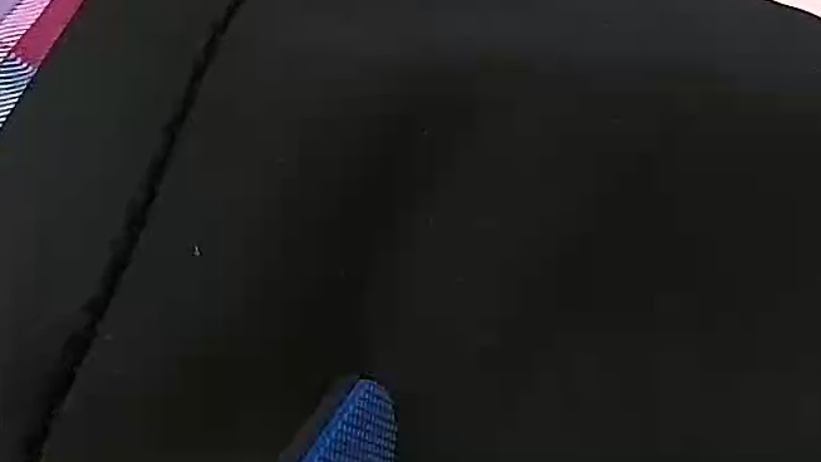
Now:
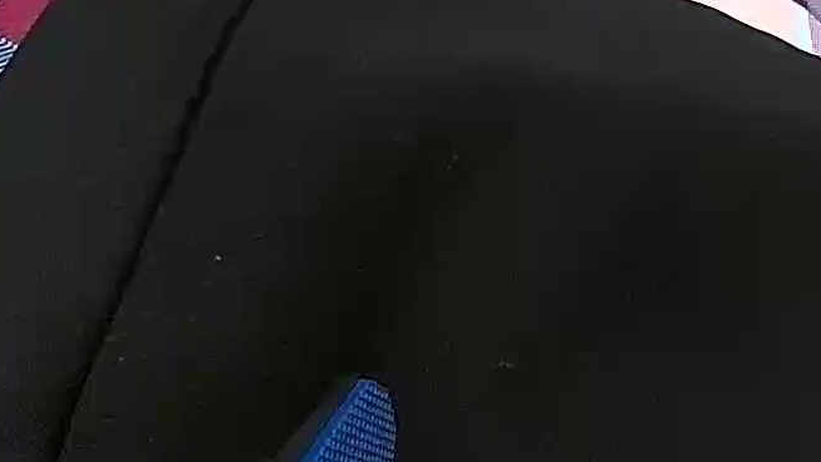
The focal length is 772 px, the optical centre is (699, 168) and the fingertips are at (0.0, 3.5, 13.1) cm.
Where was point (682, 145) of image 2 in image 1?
[685, 124]
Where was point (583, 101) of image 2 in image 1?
[574, 85]
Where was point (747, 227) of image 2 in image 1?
[761, 209]
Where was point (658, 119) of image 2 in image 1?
[659, 100]
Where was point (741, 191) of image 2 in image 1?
[754, 171]
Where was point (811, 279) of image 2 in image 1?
out of view
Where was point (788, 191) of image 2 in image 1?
[810, 168]
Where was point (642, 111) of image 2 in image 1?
[640, 92]
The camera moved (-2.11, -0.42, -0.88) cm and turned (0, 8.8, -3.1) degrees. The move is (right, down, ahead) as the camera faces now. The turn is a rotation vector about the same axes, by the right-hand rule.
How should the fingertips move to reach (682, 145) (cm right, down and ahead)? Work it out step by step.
Same point in image 1: (685, 124)
Lens distortion: small
Corrected for the turn = (685, 124) rotated by (0, -8.8, 3.1) degrees = (568, 119)
Shift in x = 568 − 682 = -114 px
Pixels from centre = 568 − 699 = -131 px
Depth = (focal length × move right − pixels from centre × move ahead) ÷ shift = (772 × (-2.11) − (-131) × (-0.88)) ÷ (-114) = (-1628.92 − 115.28) ÷ (-114) = -1744.2 ÷ (-114) = 15.3 cm
Right of the camera = (x − centre x) × depth ÷ focal length = (682 − 699) × 15.3 ÷ 772 = -0.3 cm
Down from the camera = (y − centre y) × depth ÷ focal length = (145 − 168) × 15.3 ÷ 772 = -0.5 cm
From the fingertips = (right, down, depth) − fingertips = (-0.3, -0.5, 15.3) − (0.0, 3.5, 13.1) = (-0.3, -4.0, 2.2) cm
Is that point where the fingertips would close? no
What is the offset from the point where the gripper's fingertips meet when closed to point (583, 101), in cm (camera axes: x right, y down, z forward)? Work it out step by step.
Same point in image 1: (574, 85)
Lens distortion: small
Corrected for the turn = (574, 85) rotated by (0, -8.8, 3.1) degrees = (453, 72)
Shift in x = 453 − 583 = -130 px
Pixels from centre = 453 − 699 = -246 px
Depth = (focal length × move right − pixels from centre × move ahead) ÷ shift = (772 × (-2.11) − (-246) × (-0.88)) ÷ (-130) = (-1628.92 − 216.48) ÷ (-130) = -1845.4 ÷ (-130) = 14.2 cm
Right of the camera = (x − centre x) × depth ÷ focal length = (583 − 699) × 14.2 ÷ 772 = -2.1 cm
Down from the camera = (y − centre y) × depth ÷ focal length = (101 − 168) × 14.2 ÷ 772 = -1.2 cm
From the fingertips = (right, down, depth) − fingertips = (-2.1, -1.2, 14.2) − (0.0, 3.5, 13.1) = (-2.1, -4.7, 1.1) cm
Is that point where the fingertips would close? no
